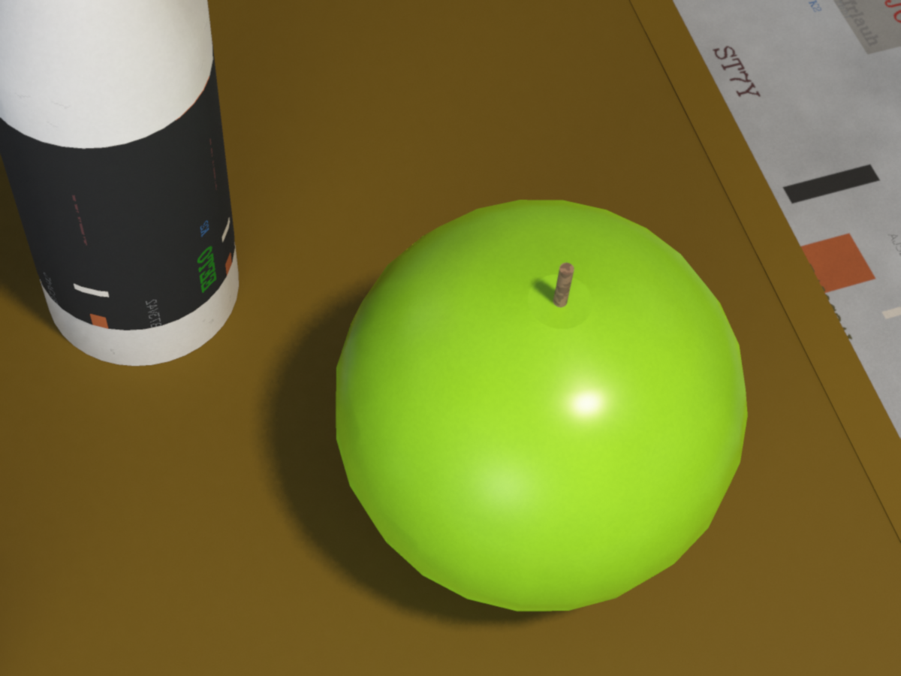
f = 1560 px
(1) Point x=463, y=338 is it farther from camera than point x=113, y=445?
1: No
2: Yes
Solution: 1: No
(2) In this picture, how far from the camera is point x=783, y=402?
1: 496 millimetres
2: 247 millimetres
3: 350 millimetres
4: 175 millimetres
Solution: 3: 350 millimetres
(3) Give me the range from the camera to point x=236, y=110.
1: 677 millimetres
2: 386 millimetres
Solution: 2: 386 millimetres
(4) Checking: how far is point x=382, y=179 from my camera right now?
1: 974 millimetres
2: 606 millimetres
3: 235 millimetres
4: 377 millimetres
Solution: 4: 377 millimetres
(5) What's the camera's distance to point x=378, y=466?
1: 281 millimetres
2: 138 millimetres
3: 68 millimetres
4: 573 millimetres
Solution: 1: 281 millimetres
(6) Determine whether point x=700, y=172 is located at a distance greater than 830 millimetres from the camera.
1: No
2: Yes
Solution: 1: No
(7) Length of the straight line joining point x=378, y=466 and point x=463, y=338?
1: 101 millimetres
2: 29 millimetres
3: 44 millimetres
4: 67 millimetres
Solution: 2: 29 millimetres
